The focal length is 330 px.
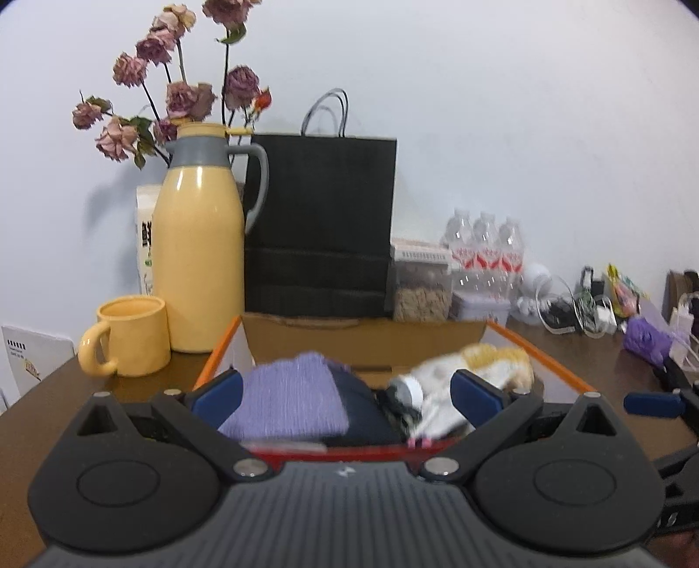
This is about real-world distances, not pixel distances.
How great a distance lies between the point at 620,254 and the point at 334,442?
97.6 cm

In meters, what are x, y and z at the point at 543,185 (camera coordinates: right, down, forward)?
(0.467, -0.255, 0.647)

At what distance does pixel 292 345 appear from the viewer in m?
0.388

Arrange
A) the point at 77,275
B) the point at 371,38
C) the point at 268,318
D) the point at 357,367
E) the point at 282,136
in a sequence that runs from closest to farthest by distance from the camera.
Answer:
1. the point at 268,318
2. the point at 357,367
3. the point at 282,136
4. the point at 371,38
5. the point at 77,275

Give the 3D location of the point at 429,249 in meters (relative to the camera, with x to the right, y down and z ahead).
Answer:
(0.131, -0.068, 0.513)

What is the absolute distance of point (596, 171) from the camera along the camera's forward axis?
0.642m

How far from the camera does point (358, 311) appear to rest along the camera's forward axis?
564mm

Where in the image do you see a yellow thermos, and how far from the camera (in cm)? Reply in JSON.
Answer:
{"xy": [199, 245], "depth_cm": 38.6}

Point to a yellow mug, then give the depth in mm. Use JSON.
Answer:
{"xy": [131, 337], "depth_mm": 315}

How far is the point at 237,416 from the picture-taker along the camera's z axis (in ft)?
0.682

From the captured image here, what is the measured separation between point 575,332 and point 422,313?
387 mm

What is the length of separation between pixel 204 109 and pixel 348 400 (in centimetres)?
45.1

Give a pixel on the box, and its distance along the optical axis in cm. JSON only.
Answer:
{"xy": [542, 356], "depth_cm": 30.1}

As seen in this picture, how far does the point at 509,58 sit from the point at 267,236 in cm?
70.6

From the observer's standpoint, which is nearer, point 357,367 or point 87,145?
point 357,367

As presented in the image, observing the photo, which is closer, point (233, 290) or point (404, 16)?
point (233, 290)

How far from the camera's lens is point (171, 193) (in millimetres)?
370

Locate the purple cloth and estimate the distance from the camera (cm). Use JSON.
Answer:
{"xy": [288, 398], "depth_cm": 23.2}

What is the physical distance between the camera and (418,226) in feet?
2.161

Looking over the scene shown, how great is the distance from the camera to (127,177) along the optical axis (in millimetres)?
588

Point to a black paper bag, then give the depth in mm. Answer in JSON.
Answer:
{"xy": [321, 227], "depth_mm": 538}

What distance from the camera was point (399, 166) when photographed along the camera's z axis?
0.626 m
